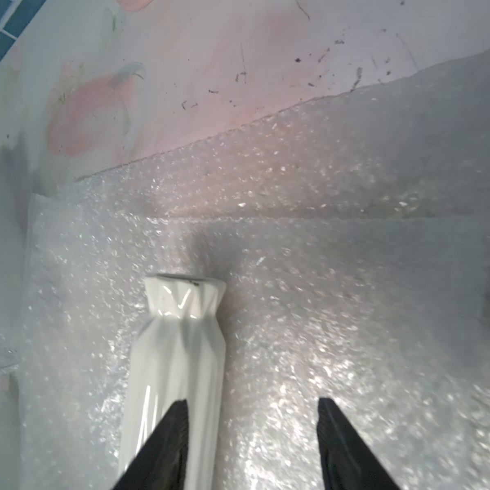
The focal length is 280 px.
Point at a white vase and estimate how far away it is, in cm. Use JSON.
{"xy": [178, 351], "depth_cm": 16.0}
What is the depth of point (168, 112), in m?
0.244
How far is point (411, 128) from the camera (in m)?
0.148
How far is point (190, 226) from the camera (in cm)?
22.1
